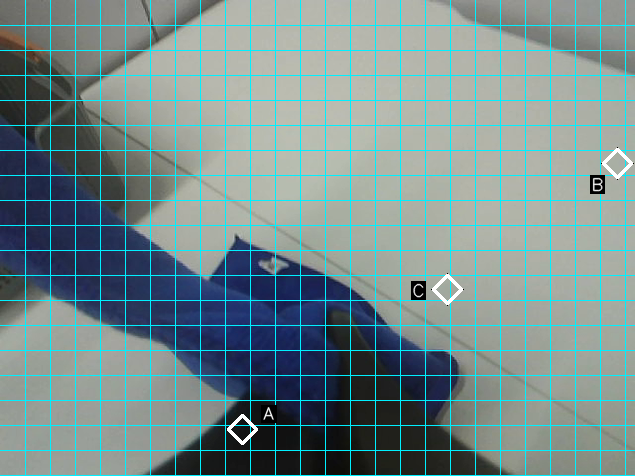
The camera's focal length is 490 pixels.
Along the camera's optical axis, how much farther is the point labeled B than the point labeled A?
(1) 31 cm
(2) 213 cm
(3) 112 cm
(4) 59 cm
(4)
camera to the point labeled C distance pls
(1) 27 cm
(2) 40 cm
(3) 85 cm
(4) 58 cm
(4)
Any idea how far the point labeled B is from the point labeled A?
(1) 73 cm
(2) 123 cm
(1)
